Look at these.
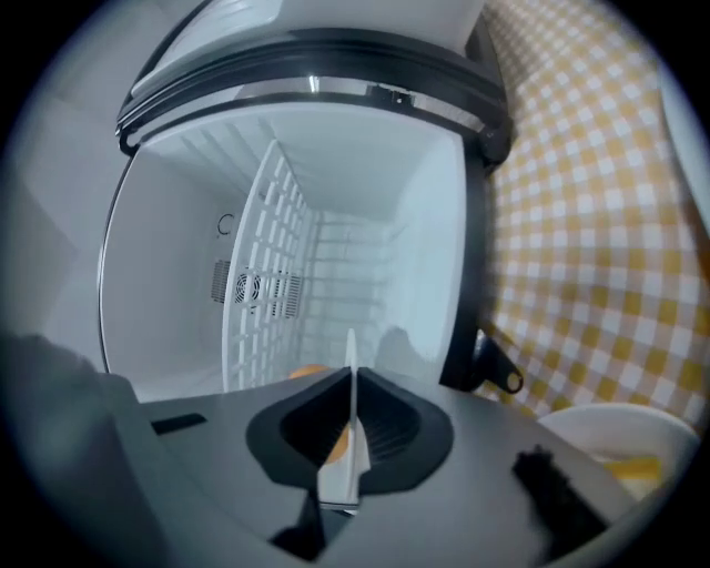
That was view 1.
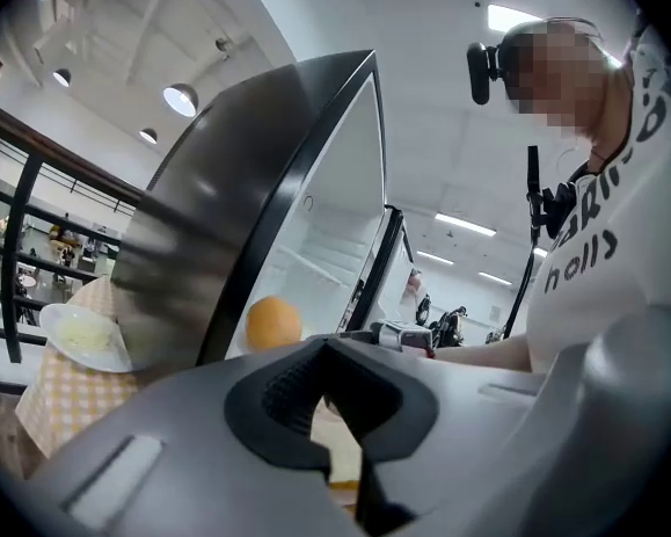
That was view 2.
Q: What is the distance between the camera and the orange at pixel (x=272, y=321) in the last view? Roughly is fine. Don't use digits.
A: nineteen centimetres
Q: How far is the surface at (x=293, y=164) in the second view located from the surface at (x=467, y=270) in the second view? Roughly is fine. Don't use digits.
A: six hundred ninety-six centimetres
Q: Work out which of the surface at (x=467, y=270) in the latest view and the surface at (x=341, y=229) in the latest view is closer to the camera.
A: the surface at (x=341, y=229) in the latest view
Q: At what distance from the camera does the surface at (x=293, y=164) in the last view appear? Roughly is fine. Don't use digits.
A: ten centimetres
